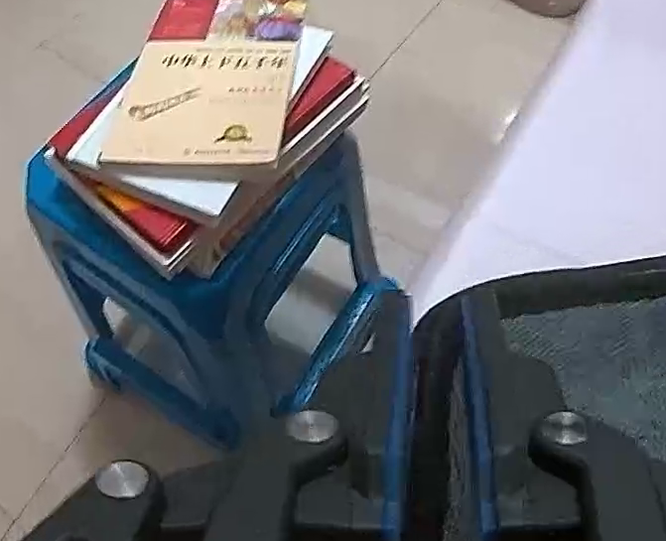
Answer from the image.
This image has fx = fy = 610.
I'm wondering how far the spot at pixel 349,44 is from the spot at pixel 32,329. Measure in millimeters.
~941mm
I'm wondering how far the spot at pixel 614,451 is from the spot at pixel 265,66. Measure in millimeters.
~489mm
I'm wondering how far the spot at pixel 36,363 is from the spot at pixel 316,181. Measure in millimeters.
~698mm
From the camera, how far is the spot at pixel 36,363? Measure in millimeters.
~992mm
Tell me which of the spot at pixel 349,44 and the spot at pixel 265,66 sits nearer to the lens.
The spot at pixel 265,66
